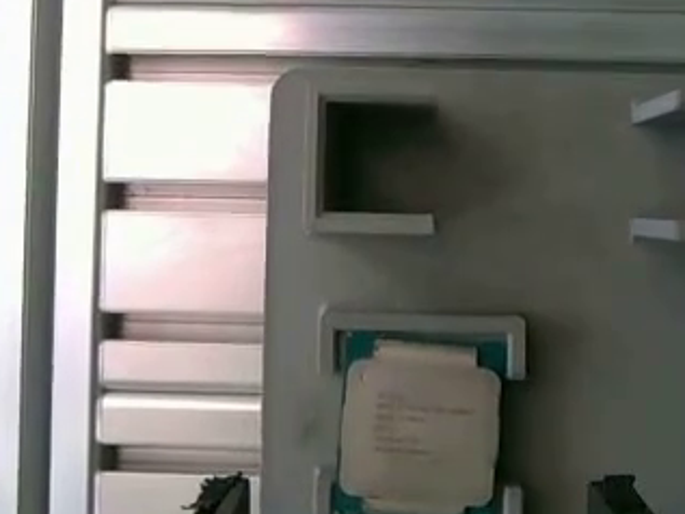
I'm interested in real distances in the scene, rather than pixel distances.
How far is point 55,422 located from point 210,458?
49 mm

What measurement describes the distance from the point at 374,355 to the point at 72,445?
100 mm

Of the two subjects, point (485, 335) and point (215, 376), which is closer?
point (485, 335)

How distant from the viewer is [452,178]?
253mm

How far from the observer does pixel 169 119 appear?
26.3cm

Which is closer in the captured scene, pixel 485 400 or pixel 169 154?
pixel 485 400

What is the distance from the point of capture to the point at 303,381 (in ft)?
0.847

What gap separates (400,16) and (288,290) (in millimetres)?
90

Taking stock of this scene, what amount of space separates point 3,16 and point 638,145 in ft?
0.650

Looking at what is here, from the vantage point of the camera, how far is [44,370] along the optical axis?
0.893 ft

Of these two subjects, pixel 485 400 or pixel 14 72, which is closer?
pixel 485 400

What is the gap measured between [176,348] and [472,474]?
0.313ft

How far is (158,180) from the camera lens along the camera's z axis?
0.265 meters

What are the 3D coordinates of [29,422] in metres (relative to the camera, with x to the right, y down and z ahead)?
(-0.096, 0.050, 0.273)

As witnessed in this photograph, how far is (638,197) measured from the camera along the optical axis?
0.251m

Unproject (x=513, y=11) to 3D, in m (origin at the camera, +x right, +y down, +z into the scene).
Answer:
(0.052, -0.075, 0.255)

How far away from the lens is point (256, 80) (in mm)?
261

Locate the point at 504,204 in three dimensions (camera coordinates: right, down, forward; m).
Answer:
(0.048, -0.016, 0.253)

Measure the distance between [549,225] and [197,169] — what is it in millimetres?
108

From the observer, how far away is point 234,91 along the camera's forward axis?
26.0cm

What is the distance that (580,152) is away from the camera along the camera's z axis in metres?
0.251
